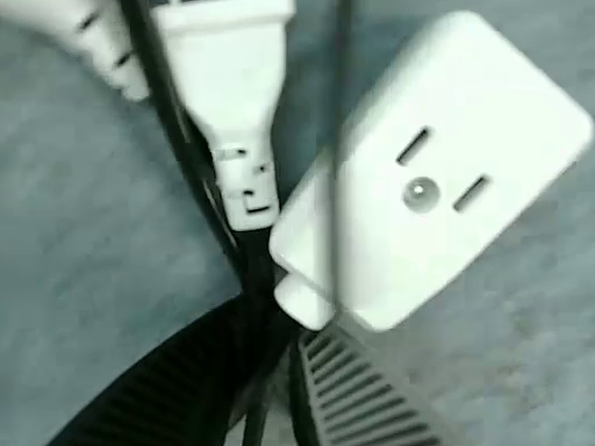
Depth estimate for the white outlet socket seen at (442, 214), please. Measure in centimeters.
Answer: 9.7
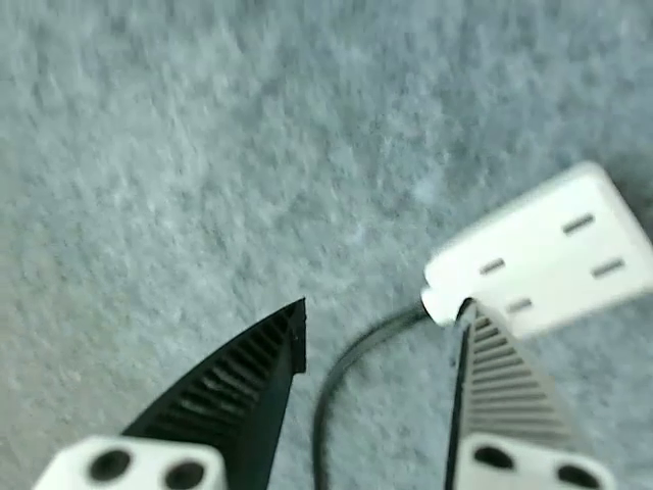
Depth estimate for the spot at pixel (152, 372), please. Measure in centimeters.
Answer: 22.0
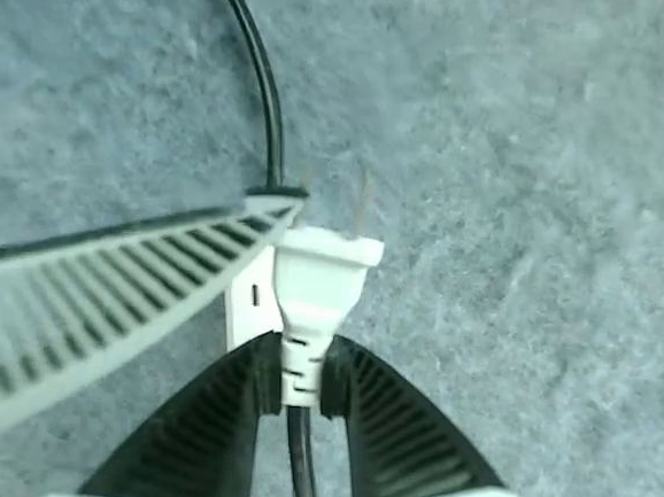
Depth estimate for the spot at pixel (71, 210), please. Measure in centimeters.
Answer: 16.9
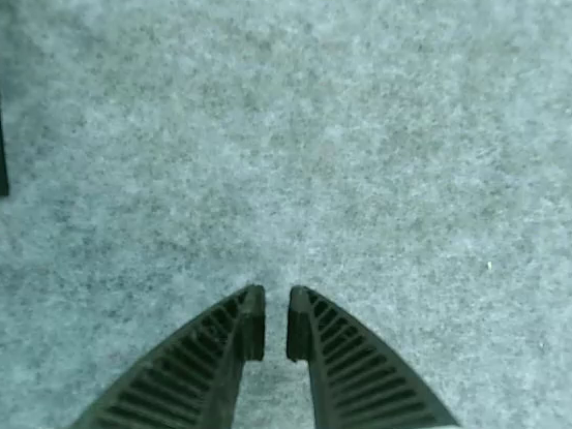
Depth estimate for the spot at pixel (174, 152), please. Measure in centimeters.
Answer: 13.9
